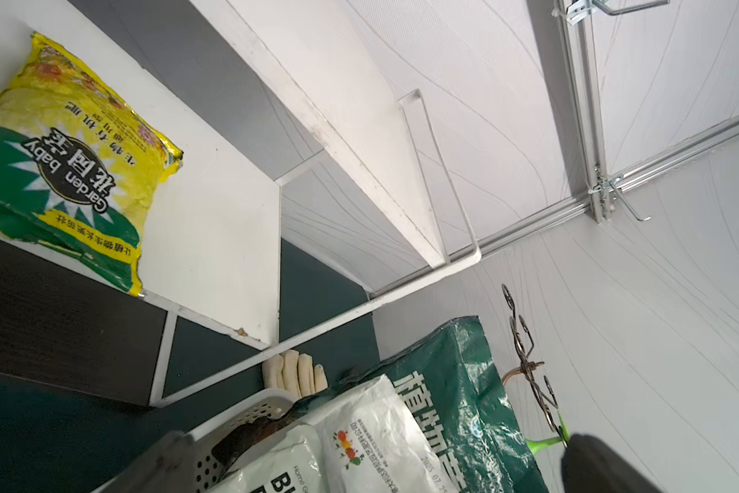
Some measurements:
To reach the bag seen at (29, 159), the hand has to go left.
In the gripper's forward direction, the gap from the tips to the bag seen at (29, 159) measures 12 centimeters.
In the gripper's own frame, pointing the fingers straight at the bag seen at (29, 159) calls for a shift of 17 centimeters to the left and 3 centimeters up.
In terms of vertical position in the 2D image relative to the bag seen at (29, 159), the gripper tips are further down.
